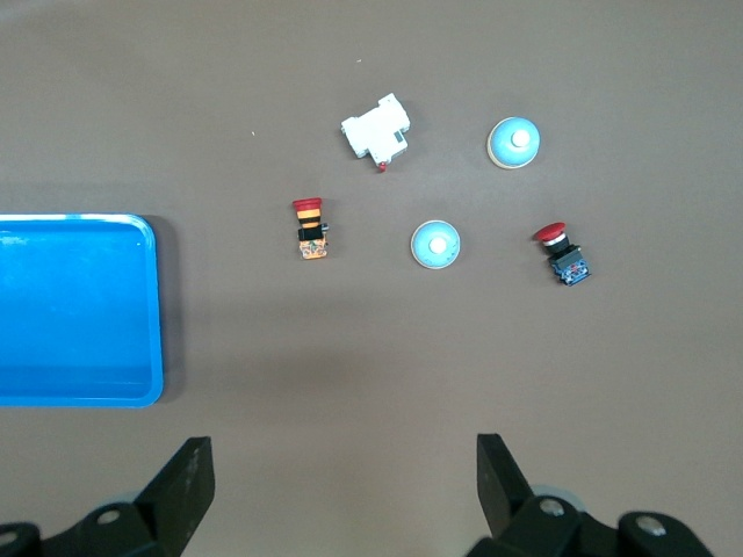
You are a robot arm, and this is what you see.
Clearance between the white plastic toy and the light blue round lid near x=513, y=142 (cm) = 10.2
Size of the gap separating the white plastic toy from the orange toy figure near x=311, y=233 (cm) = 7.2
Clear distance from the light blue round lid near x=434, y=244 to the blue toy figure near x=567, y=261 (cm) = 9.8
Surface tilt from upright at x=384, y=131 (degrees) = 86
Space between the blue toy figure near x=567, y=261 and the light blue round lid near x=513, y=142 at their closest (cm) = 8.2
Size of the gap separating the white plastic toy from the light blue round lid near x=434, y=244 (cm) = 8.3
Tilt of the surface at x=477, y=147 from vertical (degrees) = 90
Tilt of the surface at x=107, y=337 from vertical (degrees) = 89
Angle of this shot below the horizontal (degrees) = 83
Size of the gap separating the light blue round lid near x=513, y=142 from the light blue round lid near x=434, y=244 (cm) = 9.6
